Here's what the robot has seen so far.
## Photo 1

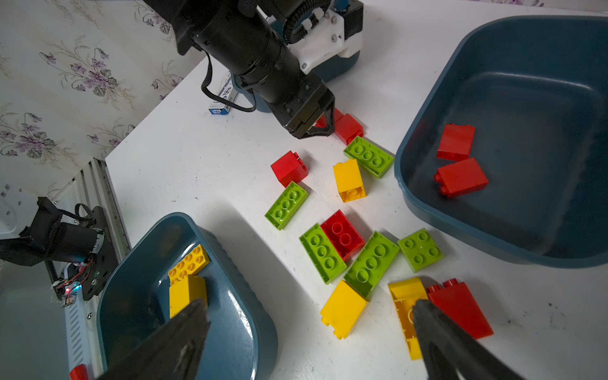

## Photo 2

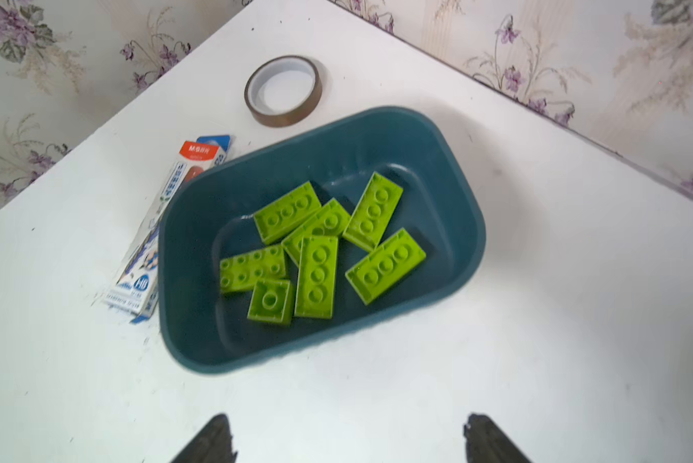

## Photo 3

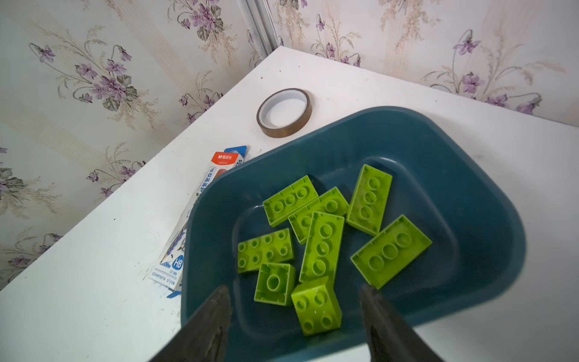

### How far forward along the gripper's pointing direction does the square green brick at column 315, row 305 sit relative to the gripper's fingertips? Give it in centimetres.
4.0

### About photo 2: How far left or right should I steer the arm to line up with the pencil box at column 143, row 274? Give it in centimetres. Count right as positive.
-19.4

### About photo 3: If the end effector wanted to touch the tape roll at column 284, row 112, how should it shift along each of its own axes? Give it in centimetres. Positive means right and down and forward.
[-1.1, -2.7, +29.6]

